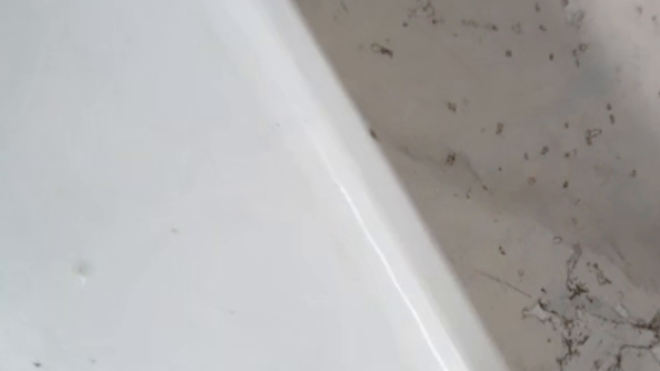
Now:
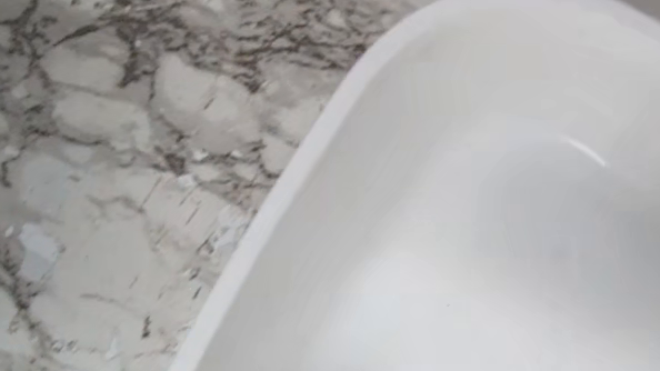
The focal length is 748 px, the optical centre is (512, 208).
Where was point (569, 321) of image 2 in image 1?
[110, 150]
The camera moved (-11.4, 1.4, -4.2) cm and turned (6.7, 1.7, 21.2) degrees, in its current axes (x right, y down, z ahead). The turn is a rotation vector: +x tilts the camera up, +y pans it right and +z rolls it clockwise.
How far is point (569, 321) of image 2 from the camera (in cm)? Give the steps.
In image 1: (110, 150)
Lens distortion: small, but non-square pixels can throw off triangulation
Depth ≈ 21.9 cm
